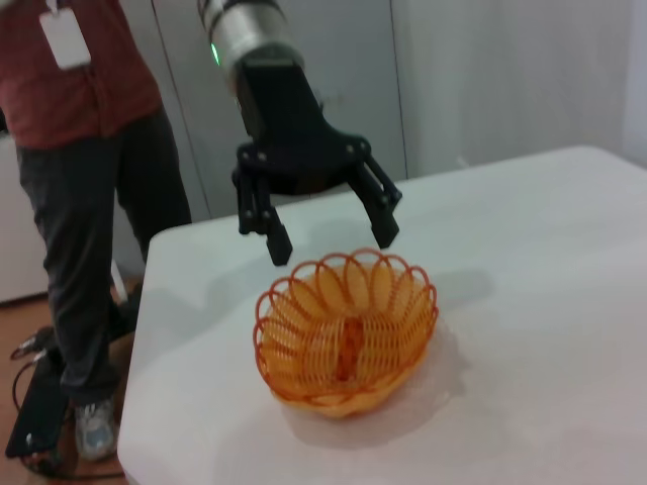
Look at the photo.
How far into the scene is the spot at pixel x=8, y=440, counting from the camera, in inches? roughly 61.5 inches
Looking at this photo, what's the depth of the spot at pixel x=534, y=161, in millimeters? roughly 805 millimeters
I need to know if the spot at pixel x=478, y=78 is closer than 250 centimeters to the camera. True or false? true
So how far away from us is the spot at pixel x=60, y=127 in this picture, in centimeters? roughly 117.9 centimeters
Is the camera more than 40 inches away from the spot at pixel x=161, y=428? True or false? false
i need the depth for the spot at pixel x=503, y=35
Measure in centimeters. roughly 138.3 centimeters
